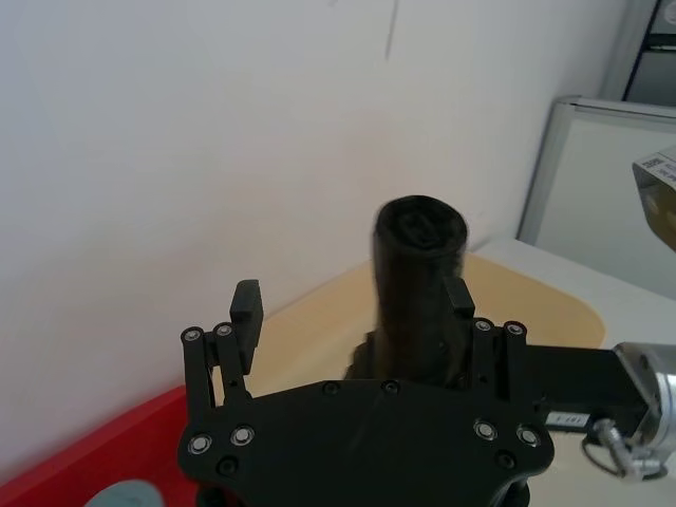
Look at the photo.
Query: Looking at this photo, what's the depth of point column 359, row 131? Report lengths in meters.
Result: 0.409m
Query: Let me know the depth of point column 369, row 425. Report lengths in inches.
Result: 4.1in
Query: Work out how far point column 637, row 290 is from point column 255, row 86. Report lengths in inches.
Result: 26.0in
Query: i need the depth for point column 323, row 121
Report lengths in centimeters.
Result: 37.1cm
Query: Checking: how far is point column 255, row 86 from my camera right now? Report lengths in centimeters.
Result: 30.8cm
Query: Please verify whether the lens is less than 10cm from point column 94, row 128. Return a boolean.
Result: False
